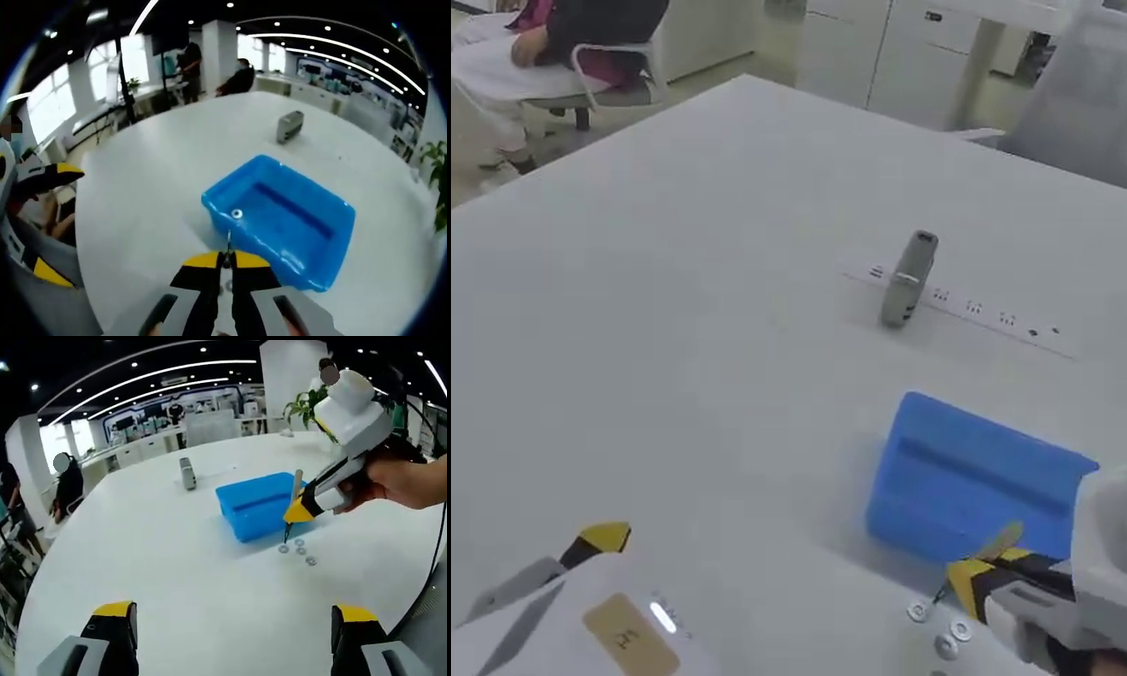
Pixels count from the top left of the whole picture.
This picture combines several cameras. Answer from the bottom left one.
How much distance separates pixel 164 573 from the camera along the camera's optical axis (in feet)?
0.841

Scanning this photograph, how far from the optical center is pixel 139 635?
0.168 meters

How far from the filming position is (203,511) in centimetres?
39.1

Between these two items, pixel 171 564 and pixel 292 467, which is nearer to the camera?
pixel 171 564

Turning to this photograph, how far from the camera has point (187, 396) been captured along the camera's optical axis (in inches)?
178.31

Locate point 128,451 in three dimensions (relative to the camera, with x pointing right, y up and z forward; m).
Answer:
(-1.401, 0.829, 2.293)

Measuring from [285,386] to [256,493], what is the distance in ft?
11.224

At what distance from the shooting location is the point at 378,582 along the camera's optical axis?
0.164m

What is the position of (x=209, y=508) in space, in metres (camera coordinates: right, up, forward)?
(-0.031, -0.001, 0.399)

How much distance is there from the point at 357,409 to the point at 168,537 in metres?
0.346

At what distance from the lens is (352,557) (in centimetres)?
21.5

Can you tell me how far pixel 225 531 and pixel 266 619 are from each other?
177 millimetres

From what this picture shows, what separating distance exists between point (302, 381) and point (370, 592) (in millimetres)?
3499

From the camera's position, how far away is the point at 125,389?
384.7 cm

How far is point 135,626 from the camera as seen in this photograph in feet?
0.262

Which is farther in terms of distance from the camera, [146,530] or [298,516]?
[146,530]

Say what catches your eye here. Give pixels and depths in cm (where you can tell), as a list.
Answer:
- blue container (256, 506)
- white worktop (184, 570): 25.7 cm
- small grey block (186, 474): 46.9 cm
- tweezers (286, 535): 26.5 cm

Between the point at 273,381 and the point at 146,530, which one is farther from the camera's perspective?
the point at 273,381
